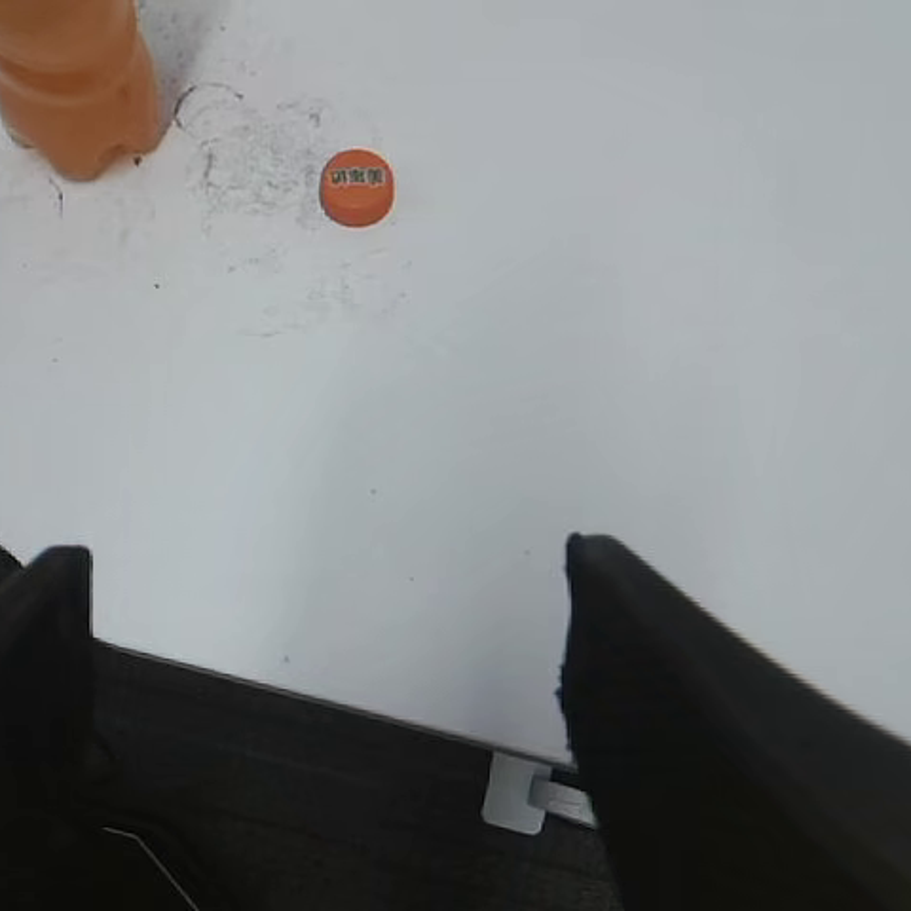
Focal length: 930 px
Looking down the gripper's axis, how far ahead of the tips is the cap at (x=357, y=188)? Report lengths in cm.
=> 25.4 cm.
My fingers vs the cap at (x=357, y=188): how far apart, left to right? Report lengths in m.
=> 0.015 m to the right.
